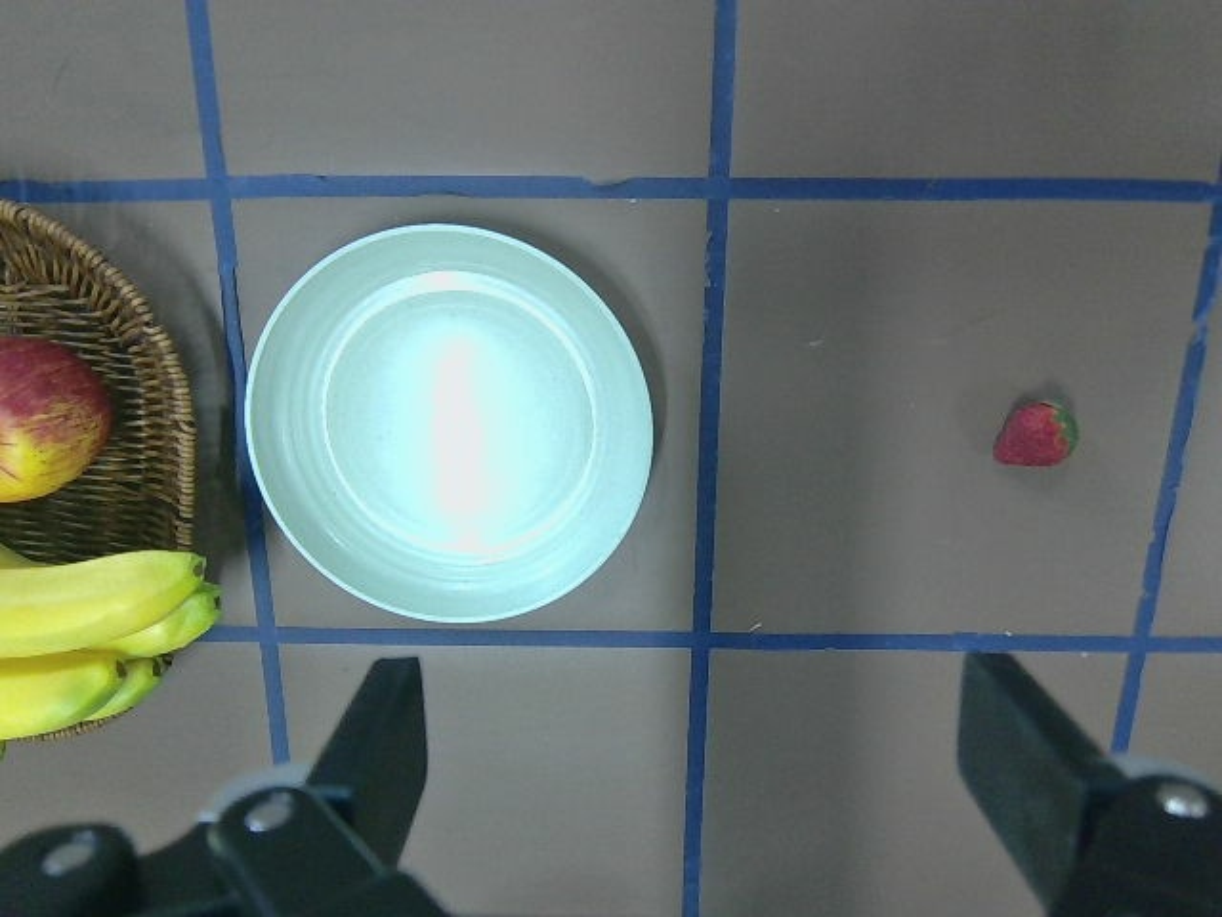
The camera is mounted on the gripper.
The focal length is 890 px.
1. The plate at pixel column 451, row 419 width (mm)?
Approximately 197 mm
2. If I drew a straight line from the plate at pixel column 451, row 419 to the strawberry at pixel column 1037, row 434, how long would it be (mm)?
Approximately 287 mm
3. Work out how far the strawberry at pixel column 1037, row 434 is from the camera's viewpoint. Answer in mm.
Approximately 429 mm
